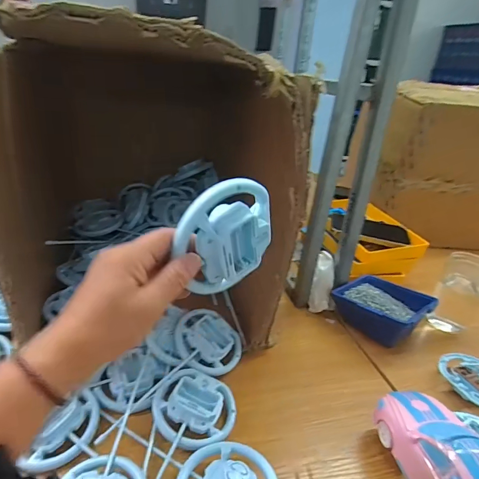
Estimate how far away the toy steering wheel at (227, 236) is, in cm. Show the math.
Edges: (221, 181), (221, 292)
Physical size ≈ 9.2 cm
Size in pixels = 292 − 181 = 111 px
Focal length ≈ 360 px
Depth = focal length × physical size ÷ size in pixels = 360 × 9.2 ÷ 111 = 29.8 cm
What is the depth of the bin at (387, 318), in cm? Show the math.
Edges: (331, 291), (420, 322)
Physical size ≈ 16.5 cm
Size in pixels = √((420 − 331)² + (322 − 291)²) = 94 px
Depth = focal length × physical size ÷ size in pixels = 360 × 16.5 ÷ 94 = 63.2 cm
